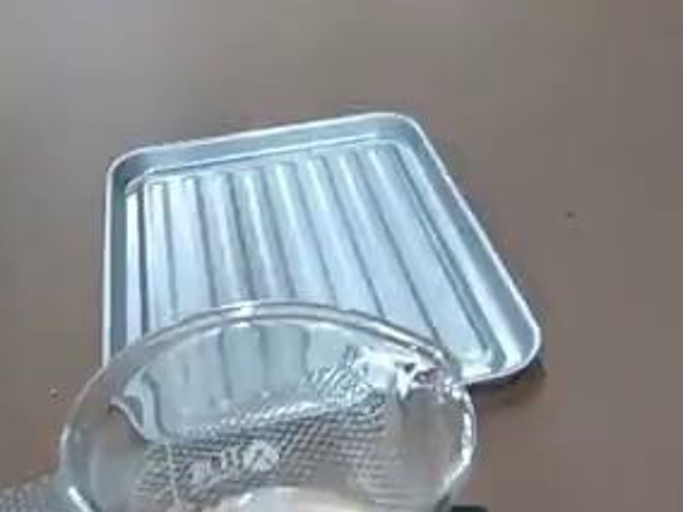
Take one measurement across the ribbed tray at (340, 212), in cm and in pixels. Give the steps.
Physical size: about 22.0 cm
Edges: (107, 223), (496, 253)
Size in the image = sqrt((496 - 107)^2 + (253 - 223)^2) = 390 px
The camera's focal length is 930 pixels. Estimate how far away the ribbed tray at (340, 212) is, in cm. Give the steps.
Distance = focal length * physical size / size in the image = 930 * 22.0 / 390 = 52.5 cm
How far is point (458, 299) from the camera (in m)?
0.453
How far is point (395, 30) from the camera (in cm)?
76.0
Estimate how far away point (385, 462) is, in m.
0.166
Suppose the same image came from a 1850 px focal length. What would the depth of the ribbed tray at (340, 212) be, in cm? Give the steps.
Distance = focal length * physical size / size in the image = 1850 * 22.0 / 390 = 104.4 cm
